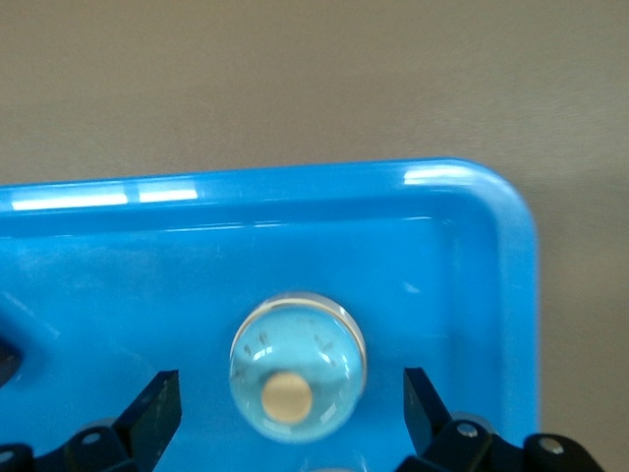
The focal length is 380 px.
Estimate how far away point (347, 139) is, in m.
0.18
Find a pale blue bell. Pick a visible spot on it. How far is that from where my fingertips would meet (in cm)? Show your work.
Where the fingertips would meet: at (291, 376), depth ~ 16.4 cm
Pale blue bell: at (297, 368), depth ~ 14.8 cm
Forward = object depth - fingertip depth = 14.8 - 16.4 = -1.6 cm
Right of the fingertips ~ 0.3 cm
Down from the fingertips ~ -0.9 cm
Straight-line distance = sqrt(forward**2 + right**2 + down**2) = sqrt((-1.6)**2 + 0.3**2 + (-0.9)**2) = 1.9 cm
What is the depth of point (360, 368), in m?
0.15
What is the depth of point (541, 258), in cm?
17.7
